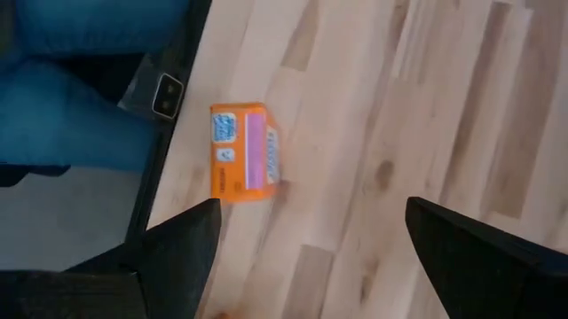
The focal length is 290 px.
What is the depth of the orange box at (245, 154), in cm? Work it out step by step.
Actual size ~ 7.1 cm
Endpoints: (245, 103), (245, 201)
Apparent size = 201 - 103 = 98 px
Depth = focal length * actual size / apparent size = 290 * 7.1 / 98 = 21.0 cm
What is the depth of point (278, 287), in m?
0.328
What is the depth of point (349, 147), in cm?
32.9
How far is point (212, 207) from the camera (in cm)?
9.9
